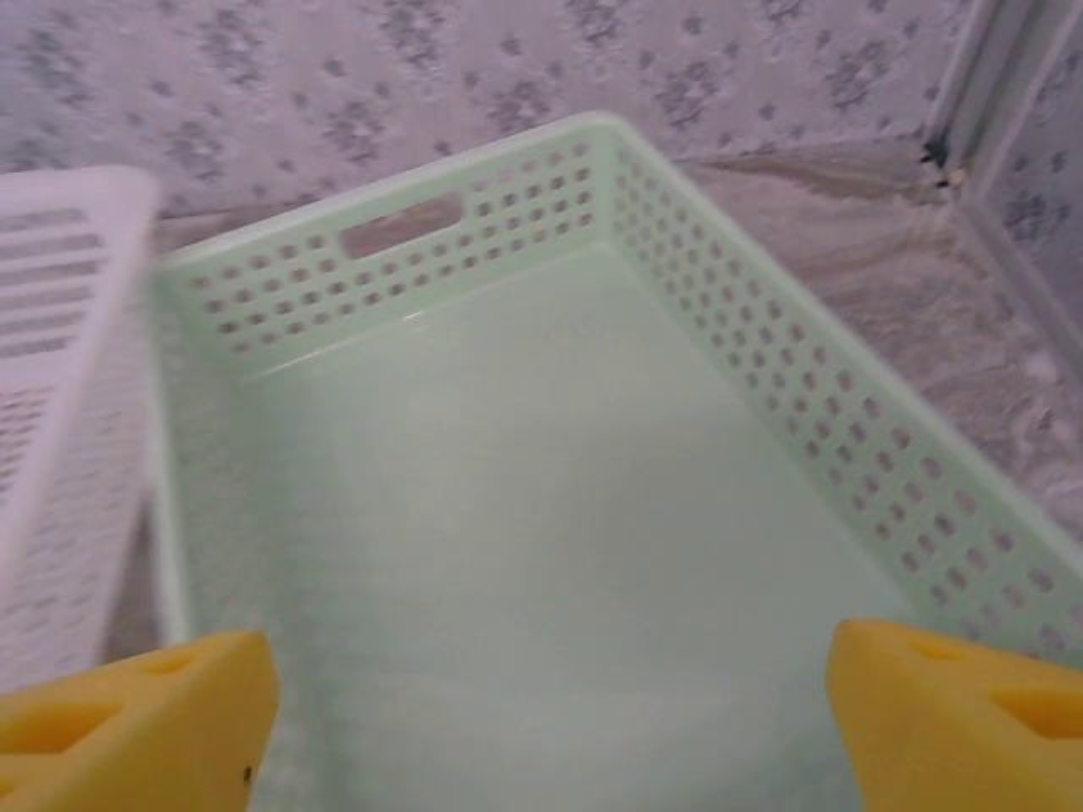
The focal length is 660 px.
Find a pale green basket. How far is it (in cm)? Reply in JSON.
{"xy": [796, 398], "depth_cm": 28.5}
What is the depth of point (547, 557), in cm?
29.1
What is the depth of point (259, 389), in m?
0.360
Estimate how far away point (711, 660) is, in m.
0.258
